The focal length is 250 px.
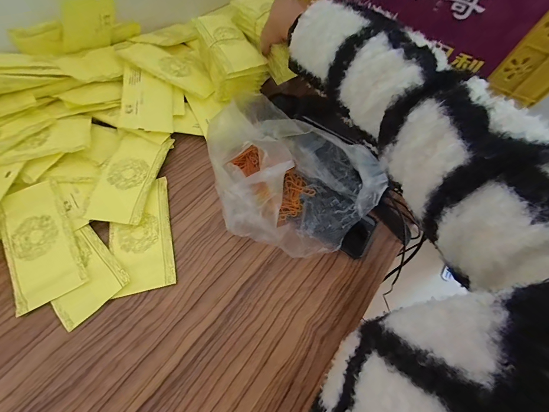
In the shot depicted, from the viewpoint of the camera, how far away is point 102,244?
1.156 feet

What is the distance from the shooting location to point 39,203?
14.19 inches

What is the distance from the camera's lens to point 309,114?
44.9cm

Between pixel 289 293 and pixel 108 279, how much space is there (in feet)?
0.783

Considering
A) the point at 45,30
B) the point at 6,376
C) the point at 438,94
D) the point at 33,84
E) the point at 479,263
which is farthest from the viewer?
the point at 45,30

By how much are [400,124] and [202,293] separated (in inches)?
12.21

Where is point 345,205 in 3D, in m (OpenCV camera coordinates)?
(0.108, -0.001, 0.387)

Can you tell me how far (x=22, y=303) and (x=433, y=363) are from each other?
0.440m

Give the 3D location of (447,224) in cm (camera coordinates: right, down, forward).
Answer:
(13.6, 1.5, 20.0)

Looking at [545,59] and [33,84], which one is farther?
[33,84]

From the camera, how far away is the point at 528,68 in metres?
0.348

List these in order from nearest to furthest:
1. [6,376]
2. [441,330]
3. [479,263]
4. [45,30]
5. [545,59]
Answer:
[441,330] → [479,263] → [6,376] → [545,59] → [45,30]

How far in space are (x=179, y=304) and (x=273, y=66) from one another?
44.9cm

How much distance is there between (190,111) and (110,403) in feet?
1.451

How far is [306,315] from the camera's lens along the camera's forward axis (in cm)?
33.9

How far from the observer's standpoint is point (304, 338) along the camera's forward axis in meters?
0.325

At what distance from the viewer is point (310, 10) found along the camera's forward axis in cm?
32.3

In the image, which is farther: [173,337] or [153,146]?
[153,146]

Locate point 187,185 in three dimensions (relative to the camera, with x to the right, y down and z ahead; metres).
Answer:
(-0.145, -0.035, 0.424)

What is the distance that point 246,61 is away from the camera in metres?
0.446

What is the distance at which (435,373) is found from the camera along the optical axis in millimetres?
157

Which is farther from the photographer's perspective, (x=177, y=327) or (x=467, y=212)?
(x=177, y=327)

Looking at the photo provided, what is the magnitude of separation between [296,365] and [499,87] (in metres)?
0.498
